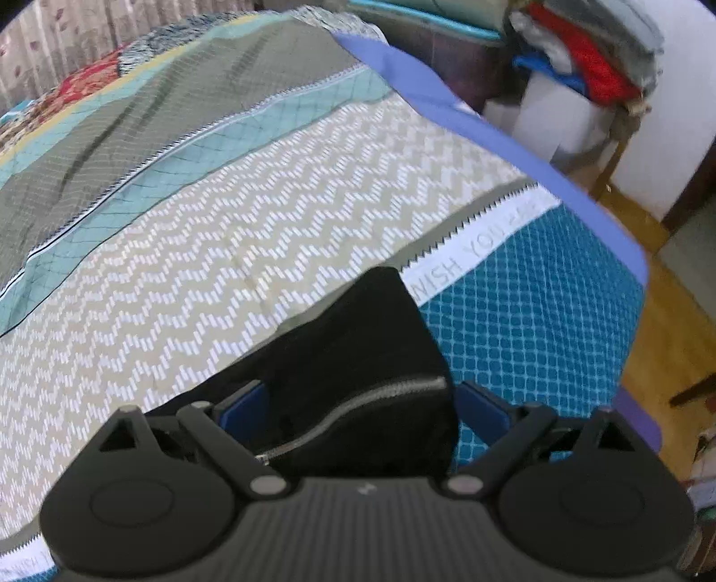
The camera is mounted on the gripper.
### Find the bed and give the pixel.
x=269, y=251

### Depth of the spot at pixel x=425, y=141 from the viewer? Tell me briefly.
Somewhere near 16.2 inches.

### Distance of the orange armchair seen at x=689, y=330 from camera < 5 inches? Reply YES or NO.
I can't see the orange armchair here.

